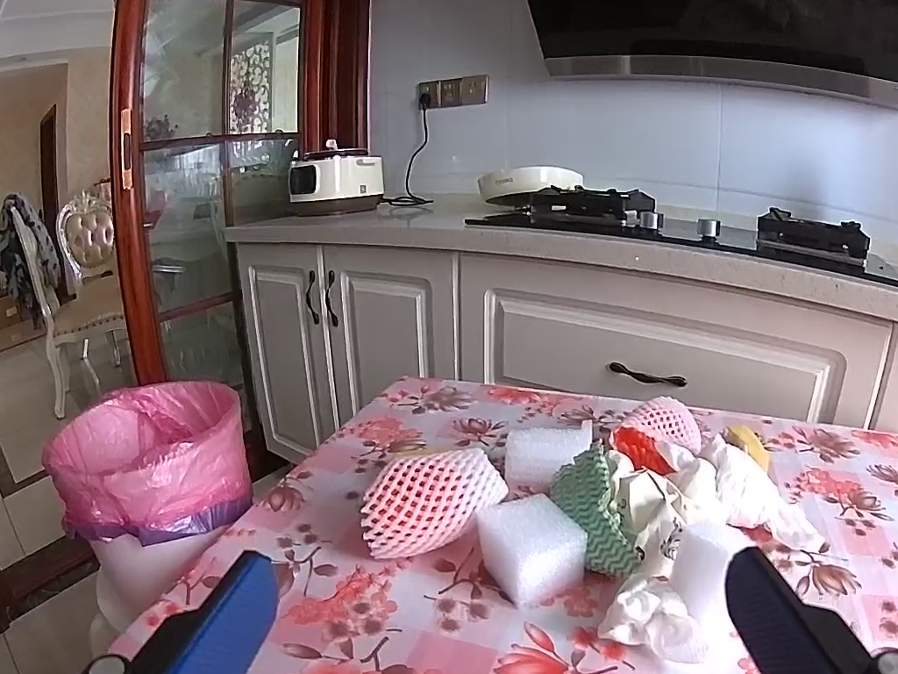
(1) Does the white foam block @ (530, 545) surpass 200 millimetres in width? (Y/N)
Solution: N
